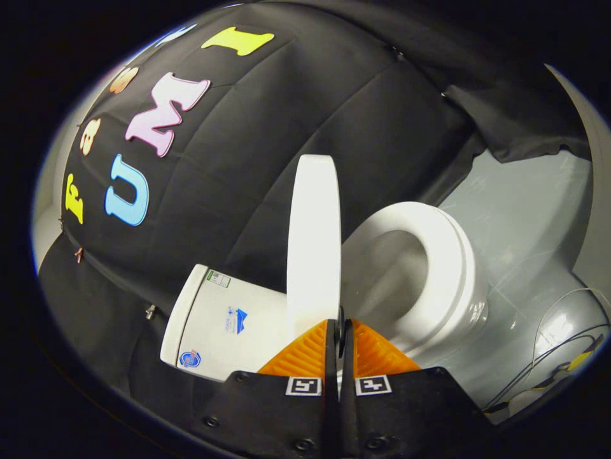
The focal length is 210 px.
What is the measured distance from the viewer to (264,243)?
920 millimetres

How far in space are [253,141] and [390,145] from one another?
55.5cm

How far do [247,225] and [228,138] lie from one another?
423 millimetres

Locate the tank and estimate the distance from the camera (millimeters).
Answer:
(224, 319), 461 millimeters

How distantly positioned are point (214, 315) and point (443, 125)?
1.260 m

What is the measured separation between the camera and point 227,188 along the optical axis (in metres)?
0.759

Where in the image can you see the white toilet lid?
(313, 242)

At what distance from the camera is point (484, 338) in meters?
0.342

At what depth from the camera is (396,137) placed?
726mm

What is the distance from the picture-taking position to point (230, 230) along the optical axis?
0.847 m

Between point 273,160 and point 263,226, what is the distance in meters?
0.320

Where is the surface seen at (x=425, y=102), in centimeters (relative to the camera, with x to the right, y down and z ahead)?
(51.5, -68.4, 64.1)

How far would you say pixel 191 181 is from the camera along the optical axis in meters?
0.703

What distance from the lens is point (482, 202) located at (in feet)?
2.172

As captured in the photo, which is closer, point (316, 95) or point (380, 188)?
point (316, 95)

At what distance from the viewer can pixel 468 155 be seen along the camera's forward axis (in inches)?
30.70

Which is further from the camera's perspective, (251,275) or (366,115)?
(251,275)

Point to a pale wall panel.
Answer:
(607,211)

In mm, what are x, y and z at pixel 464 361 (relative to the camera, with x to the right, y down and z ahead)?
(456, 472, 338)

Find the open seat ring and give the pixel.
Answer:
(444, 268)

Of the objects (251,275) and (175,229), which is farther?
(251,275)
